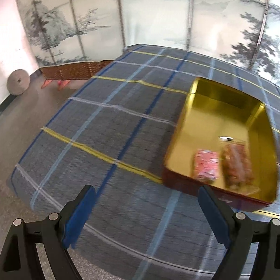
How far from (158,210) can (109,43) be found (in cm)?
128.6

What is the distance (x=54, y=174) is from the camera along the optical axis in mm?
215

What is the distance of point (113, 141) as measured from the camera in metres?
0.247

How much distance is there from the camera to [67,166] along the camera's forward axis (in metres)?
0.223

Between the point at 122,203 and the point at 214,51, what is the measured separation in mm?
1090

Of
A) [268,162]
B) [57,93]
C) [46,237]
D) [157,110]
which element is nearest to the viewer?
[46,237]

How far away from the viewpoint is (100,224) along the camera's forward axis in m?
0.166

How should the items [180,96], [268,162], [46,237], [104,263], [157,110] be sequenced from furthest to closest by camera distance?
[180,96]
[157,110]
[268,162]
[104,263]
[46,237]

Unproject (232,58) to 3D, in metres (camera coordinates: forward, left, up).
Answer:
(0.738, -0.644, 0.593)

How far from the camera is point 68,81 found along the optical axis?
5.390 ft

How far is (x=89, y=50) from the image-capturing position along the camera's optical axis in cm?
114.2

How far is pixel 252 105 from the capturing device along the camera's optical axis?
0.820ft

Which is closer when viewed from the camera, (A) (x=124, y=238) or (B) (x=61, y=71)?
(A) (x=124, y=238)

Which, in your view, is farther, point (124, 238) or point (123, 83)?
point (123, 83)

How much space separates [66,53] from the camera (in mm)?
1217

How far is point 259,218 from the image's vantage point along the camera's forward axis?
0.468 feet

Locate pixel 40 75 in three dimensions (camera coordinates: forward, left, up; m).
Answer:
(2.082, 1.935, 1.261)

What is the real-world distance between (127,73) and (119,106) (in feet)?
0.500

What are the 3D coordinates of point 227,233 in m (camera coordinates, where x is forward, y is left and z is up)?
(0.053, -0.045, -0.049)

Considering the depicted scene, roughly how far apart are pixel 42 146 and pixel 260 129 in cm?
46.6

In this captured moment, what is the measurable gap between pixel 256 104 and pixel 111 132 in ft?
1.065

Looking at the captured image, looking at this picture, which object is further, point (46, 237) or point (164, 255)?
point (164, 255)

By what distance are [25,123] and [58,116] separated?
5.165 ft
